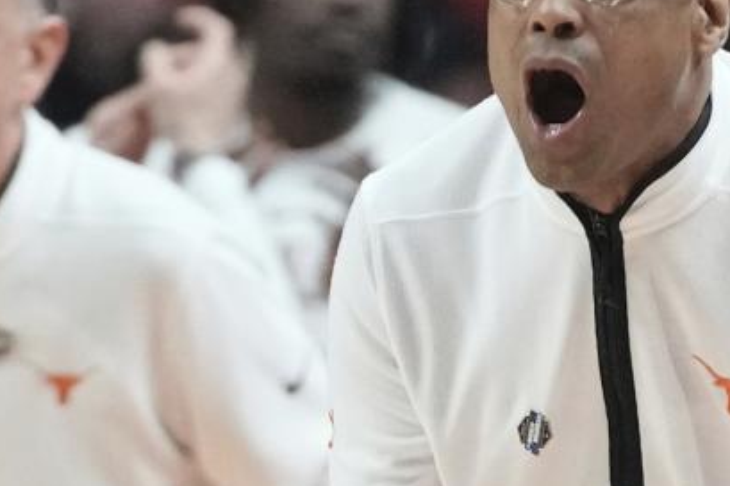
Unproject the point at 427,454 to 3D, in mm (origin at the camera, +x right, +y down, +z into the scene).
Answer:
(73, 247, 7618)

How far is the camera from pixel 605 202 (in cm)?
723

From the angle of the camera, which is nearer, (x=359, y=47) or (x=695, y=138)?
(x=695, y=138)

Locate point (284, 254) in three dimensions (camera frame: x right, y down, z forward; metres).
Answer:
(-0.15, 0.02, 11.79)

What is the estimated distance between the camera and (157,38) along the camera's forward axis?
12088 mm

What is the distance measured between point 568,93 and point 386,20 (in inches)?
206

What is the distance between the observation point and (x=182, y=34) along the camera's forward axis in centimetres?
1190

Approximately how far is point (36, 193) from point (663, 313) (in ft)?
7.23

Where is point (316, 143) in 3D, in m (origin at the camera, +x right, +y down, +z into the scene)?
(-0.09, -0.18, 12.12)

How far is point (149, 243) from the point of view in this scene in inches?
364

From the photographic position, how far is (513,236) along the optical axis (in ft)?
24.3

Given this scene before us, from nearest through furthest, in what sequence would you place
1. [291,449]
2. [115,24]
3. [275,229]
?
1. [291,449]
2. [275,229]
3. [115,24]

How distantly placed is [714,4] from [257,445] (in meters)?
2.34

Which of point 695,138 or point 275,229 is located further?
point 275,229

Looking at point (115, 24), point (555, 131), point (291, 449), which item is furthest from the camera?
point (115, 24)

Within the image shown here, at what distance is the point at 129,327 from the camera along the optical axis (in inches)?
364

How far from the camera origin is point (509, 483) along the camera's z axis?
7.45m

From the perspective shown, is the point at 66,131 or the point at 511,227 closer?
the point at 511,227

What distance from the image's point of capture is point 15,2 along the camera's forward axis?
942 centimetres

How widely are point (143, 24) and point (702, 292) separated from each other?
749cm

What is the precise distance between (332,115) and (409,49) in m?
0.70

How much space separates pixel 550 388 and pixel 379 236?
294 mm

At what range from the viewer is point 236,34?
12.2 m
